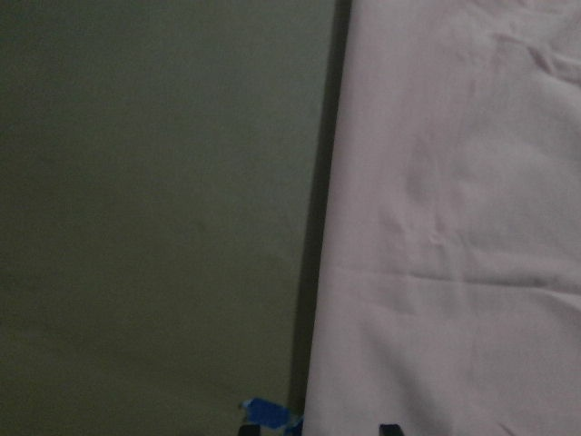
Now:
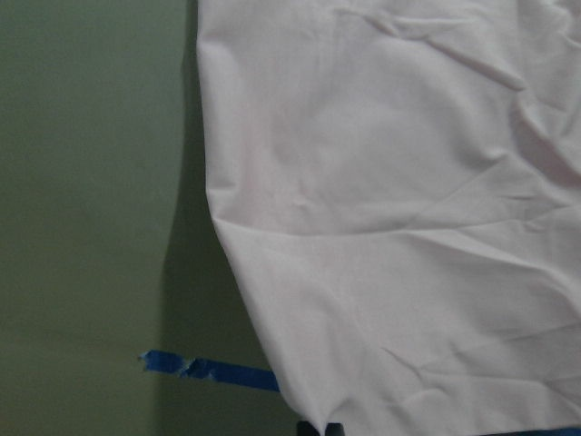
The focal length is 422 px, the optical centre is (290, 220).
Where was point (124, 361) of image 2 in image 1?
[223, 407]
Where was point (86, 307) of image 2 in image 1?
[189, 337]
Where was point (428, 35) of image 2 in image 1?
out of view
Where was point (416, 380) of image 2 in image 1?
out of view
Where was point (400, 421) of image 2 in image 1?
out of view
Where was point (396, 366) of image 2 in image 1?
out of view
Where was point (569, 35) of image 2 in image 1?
out of view
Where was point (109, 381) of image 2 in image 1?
[203, 431]
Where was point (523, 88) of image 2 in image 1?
out of view
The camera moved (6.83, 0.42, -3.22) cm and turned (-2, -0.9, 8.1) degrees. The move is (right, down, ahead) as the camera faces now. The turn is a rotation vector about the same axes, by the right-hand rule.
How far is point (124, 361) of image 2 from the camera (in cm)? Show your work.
Same point in image 1: (223, 407)
Lens distortion: small
With the camera's turn undone = (223, 407) rotated by (2, 0.9, -8.1) degrees = (256, 396)
Shift in x = 256 - 124 = 132 px
Pixels from centre = 256 - 290 = -34 px
Depth = (focal length * move right - pixels from centre * move ahead) / shift = (422 * 6.83 - (-34) * (-3.22)) / 132 = (2882.26 - 109.48) / 132 = 2772.78 / 132 = 21.0 cm
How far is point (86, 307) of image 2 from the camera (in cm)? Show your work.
Same point in image 1: (189, 337)
Lens distortion: small
With the camera's turn undone = (189, 337) rotated by (2, 0.9, -8.1) degrees = (213, 333)
Shift in x = 213 - 86 = 127 px
Pixels from centre = 213 - 290 = -77 px
Depth = (focal length * move right - pixels from centre * move ahead) / shift = (422 * 6.83 - (-77) * (-3.22)) / 127 = (2882.26 - 247.94) / 127 = 2634.32 / 127 = 20.7 cm
